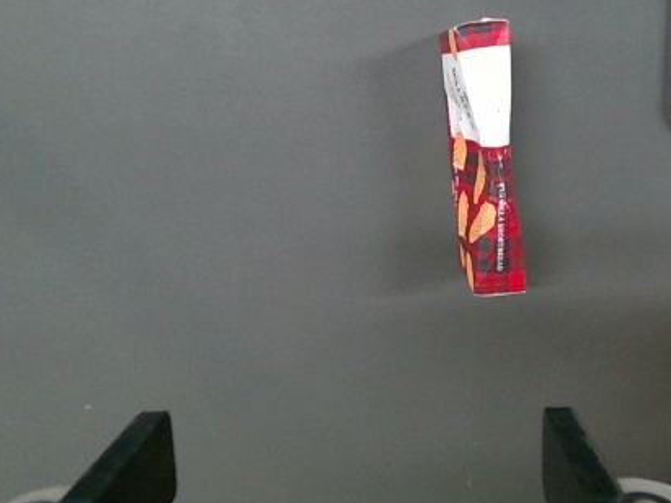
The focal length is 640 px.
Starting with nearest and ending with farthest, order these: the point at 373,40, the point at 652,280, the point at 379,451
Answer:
1. the point at 373,40
2. the point at 652,280
3. the point at 379,451

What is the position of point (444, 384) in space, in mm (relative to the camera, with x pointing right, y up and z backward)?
(109, -132, -629)

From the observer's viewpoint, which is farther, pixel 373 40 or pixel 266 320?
pixel 266 320

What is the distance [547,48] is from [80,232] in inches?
18.16

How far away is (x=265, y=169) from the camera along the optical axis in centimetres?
58.6

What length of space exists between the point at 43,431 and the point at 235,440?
0.634ft

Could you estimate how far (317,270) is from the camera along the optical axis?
1.996 ft

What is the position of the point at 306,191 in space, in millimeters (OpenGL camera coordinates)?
(-26, 55, -589)

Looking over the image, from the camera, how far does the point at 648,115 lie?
0.54 meters

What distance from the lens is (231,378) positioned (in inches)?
25.41

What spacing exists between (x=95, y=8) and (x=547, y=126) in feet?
1.35

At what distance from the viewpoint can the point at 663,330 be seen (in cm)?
59.5

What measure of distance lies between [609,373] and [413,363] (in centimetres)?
19.5

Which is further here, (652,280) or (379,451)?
(379,451)

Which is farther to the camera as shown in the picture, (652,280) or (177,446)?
(177,446)

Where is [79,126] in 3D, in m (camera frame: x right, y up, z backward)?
(-0.230, 0.114, -0.591)

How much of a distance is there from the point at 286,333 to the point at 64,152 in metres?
0.26

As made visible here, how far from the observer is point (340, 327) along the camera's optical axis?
0.62 metres

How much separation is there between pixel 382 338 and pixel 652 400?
279mm

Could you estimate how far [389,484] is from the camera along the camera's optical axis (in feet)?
2.18

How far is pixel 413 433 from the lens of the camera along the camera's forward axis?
0.65m

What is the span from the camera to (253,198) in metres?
0.59

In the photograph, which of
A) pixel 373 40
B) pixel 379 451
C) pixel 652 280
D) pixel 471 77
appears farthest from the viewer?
pixel 379 451
